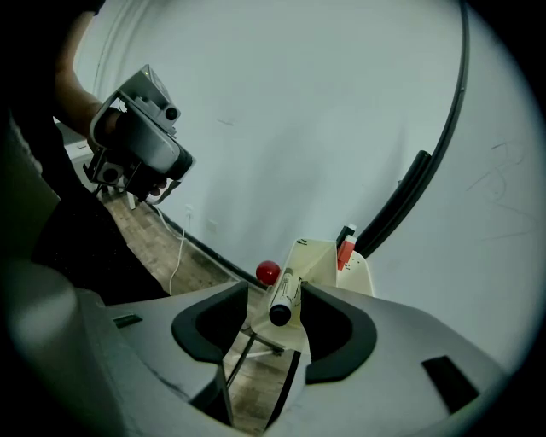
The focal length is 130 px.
Measured in 3D, the distance from the spot at pixel column 181, row 191 to the cream tray seen at column 322, row 260 is 968 mm.
In this photo, of the spot at pixel column 314, row 260 and the spot at pixel column 161, row 259, the more distant one is the spot at pixel column 161, row 259.
The spot at pixel column 367, row 221 has a depth from the camera of 524 mm.
The cream tray seen at column 322, row 260 appears at a camera distance of 173 mm.
As the crow flies, the spot at pixel column 347, row 265 to the spot at pixel column 361, row 153 is 469 mm.
The depth of the spot at pixel column 361, row 153 exceeds that of the spot at pixel column 347, row 265 by 244 mm.
